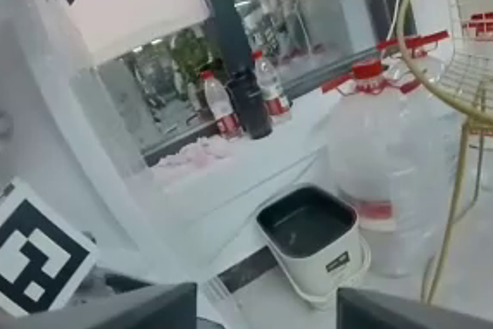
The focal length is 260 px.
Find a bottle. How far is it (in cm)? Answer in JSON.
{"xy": [280, 109], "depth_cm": 76.5}
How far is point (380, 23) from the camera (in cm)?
123.5
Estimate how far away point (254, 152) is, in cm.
69.8
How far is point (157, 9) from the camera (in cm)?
77.6
